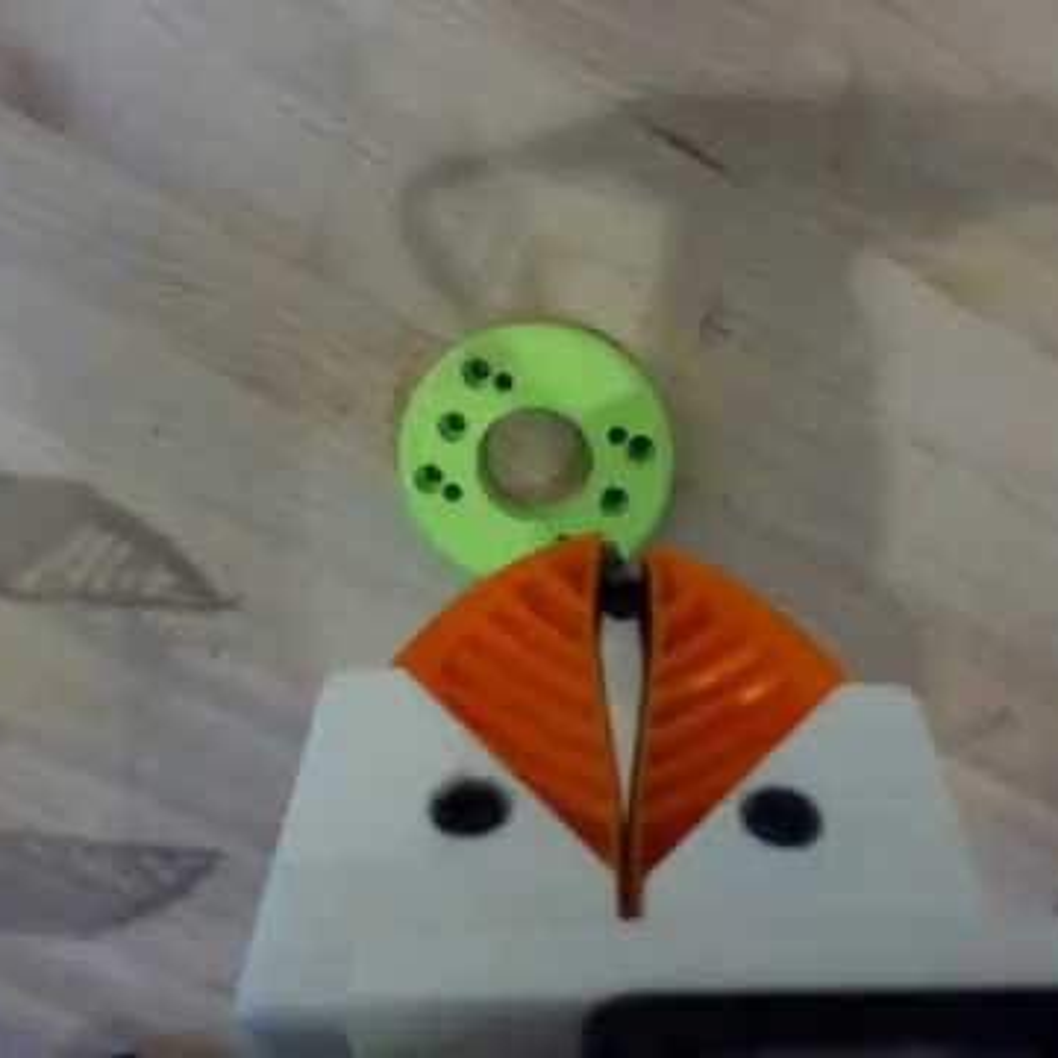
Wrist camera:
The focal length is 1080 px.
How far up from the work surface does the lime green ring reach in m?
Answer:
0.020 m
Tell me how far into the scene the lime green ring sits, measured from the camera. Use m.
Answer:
0.334 m
